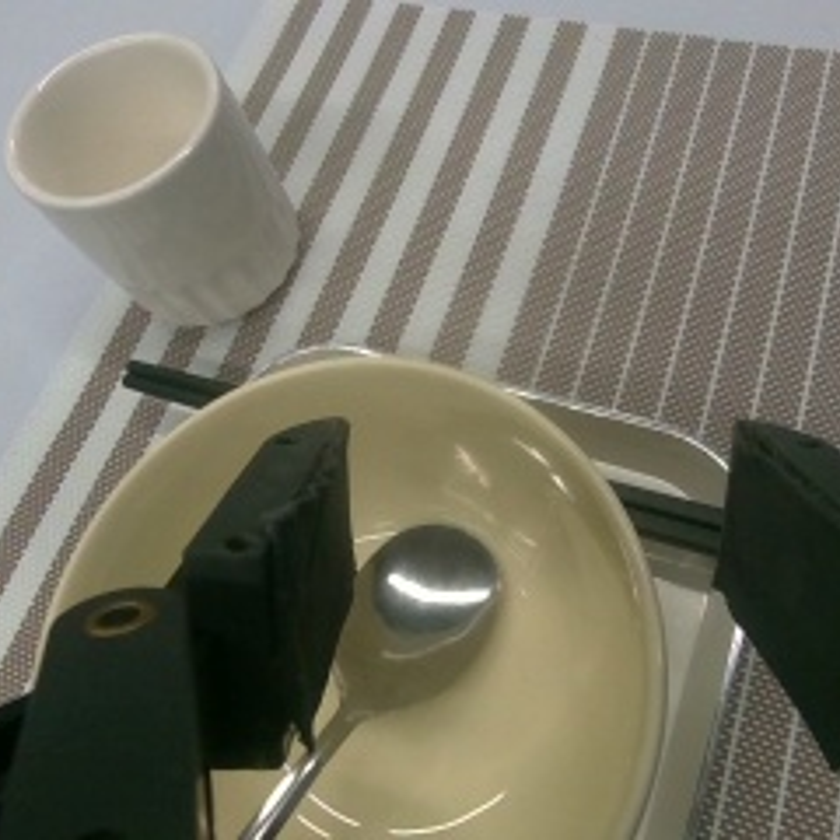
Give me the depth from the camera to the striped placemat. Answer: 244 mm
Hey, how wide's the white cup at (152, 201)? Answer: 60 mm
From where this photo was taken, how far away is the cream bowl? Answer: 178 mm
